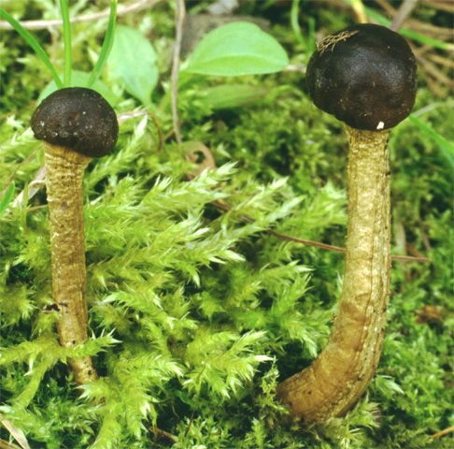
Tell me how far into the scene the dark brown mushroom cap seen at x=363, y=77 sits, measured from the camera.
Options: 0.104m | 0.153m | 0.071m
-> 0.104m
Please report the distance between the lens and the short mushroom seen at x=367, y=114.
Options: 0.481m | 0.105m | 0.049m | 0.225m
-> 0.105m
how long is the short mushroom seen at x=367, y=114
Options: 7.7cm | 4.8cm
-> 4.8cm
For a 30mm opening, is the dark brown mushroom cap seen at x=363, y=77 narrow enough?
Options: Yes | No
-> Yes
